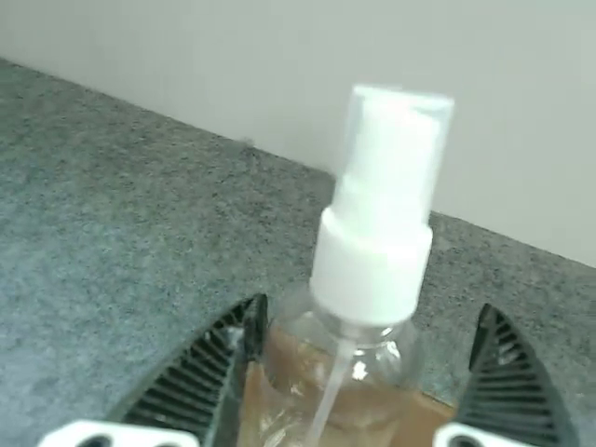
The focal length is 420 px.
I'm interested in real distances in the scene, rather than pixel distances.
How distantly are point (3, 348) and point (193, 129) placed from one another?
0.662 ft

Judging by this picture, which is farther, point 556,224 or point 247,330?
point 556,224

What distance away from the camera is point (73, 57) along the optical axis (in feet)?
1.159

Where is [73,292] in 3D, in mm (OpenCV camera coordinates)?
(-117, 34, 209)

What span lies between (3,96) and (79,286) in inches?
8.96

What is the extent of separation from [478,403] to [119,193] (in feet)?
0.805

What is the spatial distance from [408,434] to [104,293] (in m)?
0.155

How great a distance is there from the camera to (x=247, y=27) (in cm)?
27.1

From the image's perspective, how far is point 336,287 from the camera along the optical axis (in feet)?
0.258

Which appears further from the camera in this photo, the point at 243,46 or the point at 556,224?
the point at 243,46

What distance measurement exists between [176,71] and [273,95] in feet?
0.270

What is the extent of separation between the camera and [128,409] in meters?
0.074

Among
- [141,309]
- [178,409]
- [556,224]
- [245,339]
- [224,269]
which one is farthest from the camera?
[556,224]

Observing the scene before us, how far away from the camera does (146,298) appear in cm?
21.1

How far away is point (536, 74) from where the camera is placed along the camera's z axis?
0.217m

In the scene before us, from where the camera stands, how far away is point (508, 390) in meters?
0.088

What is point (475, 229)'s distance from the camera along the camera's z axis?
278mm

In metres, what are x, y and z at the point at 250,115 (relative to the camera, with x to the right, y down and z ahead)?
(-0.043, -0.080, 0.310)

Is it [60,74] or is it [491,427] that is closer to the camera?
[491,427]

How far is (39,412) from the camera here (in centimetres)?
16.6

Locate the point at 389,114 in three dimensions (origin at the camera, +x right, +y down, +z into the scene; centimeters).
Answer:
(1.2, -1.7, 6.4)

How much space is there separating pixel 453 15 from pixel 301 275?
0.158 meters

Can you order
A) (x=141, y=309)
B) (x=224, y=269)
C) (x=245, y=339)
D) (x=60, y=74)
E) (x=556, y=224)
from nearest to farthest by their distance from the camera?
(x=245, y=339), (x=141, y=309), (x=224, y=269), (x=556, y=224), (x=60, y=74)
